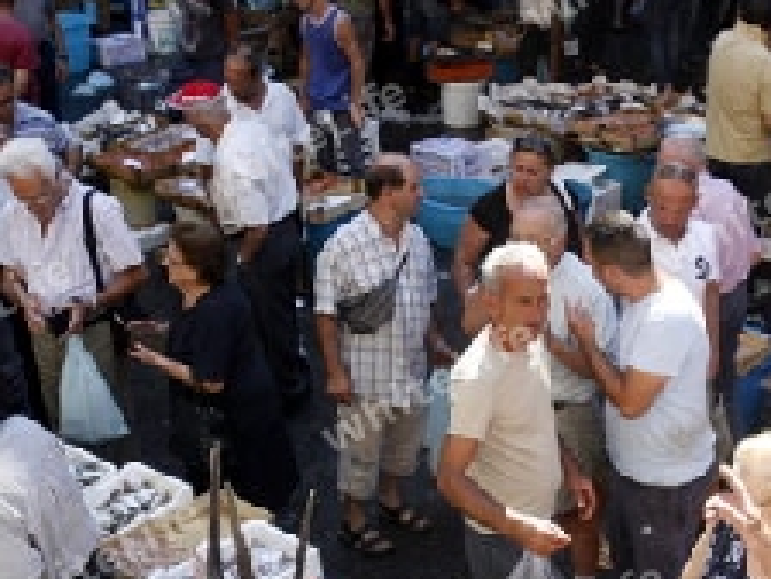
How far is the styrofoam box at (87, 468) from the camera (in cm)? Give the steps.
Edges: (58, 441), (83, 489)
Physical size ≈ 22.0 cm
Size in the image = √((83 − 58)² + (489 − 441)²) = 54 px
Focal length ≈ 1450 px
Depth = focal length × physical size ÷ size in the image = 1450 × 22.0 ÷ 54 = 590.7 cm
